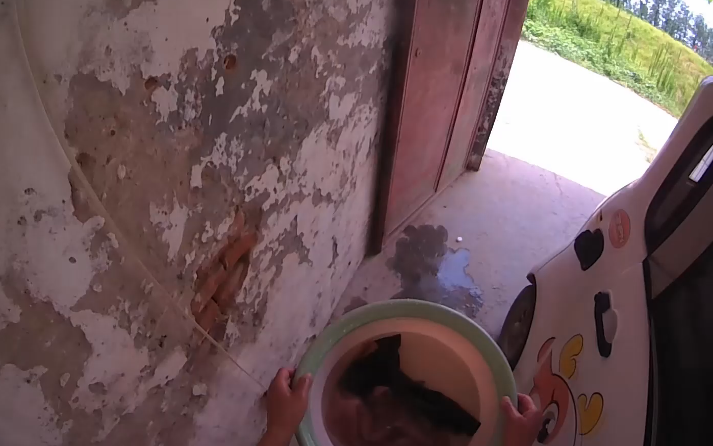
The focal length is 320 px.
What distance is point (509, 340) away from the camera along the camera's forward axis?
4.053 feet

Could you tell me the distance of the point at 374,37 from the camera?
0.802m

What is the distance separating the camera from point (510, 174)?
7.036 feet

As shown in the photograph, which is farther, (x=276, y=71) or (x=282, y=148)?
(x=282, y=148)

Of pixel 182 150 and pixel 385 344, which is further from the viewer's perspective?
pixel 385 344

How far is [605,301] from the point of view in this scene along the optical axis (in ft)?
1.889

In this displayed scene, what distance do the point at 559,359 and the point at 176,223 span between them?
0.984m

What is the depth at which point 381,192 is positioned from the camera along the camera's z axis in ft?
4.660

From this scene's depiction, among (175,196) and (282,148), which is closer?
(175,196)

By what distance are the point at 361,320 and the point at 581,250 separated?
719 mm

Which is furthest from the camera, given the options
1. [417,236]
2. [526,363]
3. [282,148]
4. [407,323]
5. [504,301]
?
[417,236]

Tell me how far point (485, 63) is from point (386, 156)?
2.823 feet

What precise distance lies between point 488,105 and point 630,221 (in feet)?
4.596

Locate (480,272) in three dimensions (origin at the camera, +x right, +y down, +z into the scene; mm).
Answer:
(685, 275, 1632)

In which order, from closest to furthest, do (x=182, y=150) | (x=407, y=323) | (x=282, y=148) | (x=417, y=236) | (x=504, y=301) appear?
1. (x=182, y=150)
2. (x=407, y=323)
3. (x=282, y=148)
4. (x=504, y=301)
5. (x=417, y=236)

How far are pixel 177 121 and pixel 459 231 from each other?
171.9 cm

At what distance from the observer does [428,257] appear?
170.4 cm

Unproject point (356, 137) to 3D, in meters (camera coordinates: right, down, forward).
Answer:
(-0.001, -0.275, 0.990)

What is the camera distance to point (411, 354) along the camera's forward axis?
0.573 meters

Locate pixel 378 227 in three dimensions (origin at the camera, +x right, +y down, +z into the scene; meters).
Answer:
(0.109, 0.023, 1.554)

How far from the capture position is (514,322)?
1.256 meters

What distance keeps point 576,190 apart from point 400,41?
2066 millimetres

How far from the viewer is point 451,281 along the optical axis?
1630 millimetres
